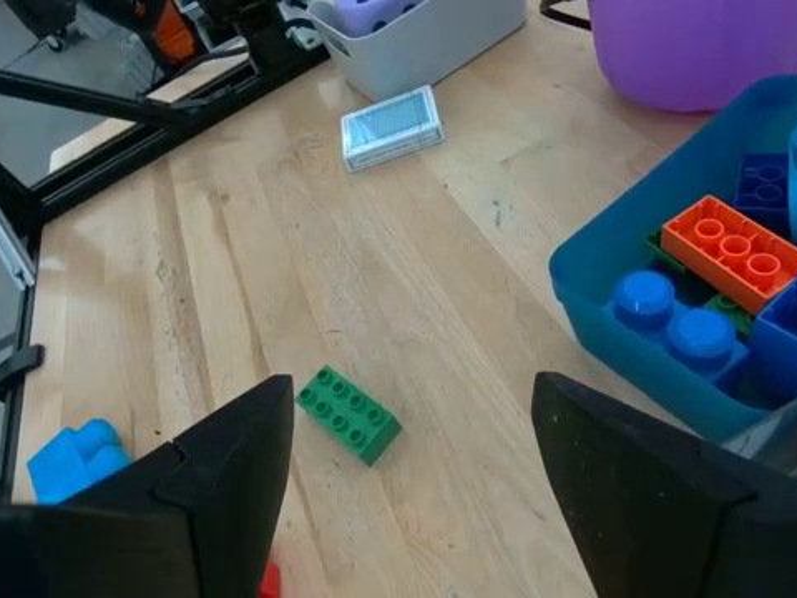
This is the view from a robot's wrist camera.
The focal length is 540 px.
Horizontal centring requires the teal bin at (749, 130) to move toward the left.
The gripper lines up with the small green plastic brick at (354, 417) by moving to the left.
